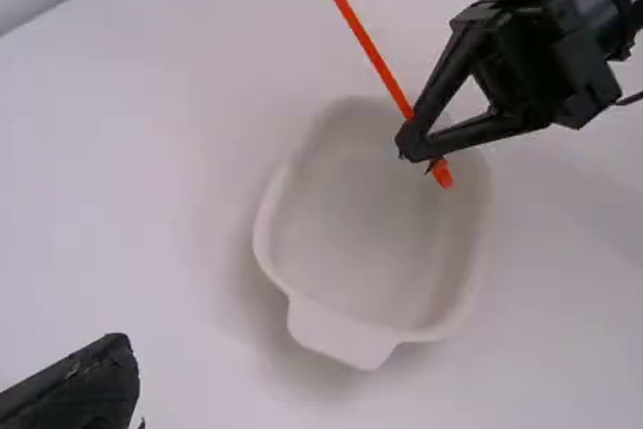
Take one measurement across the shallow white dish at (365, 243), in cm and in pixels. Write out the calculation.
True size ≈ 14.9 cm
Edge pixels: (270, 182), (474, 294)
Size in the image = √((474 − 270)² + (294 − 182)²) = 233 px
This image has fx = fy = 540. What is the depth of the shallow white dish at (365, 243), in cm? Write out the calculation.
Distance from the camera = focal length × true size / size in the image = 540 × 14.9 / 233 = 34.5 cm
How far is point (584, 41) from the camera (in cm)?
25.2
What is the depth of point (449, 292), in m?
0.365
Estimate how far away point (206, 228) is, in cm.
35.2
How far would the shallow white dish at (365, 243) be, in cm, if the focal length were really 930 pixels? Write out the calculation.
Distance from the camera = focal length × true size / size in the image = 930 × 14.9 / 233 = 59.5 cm
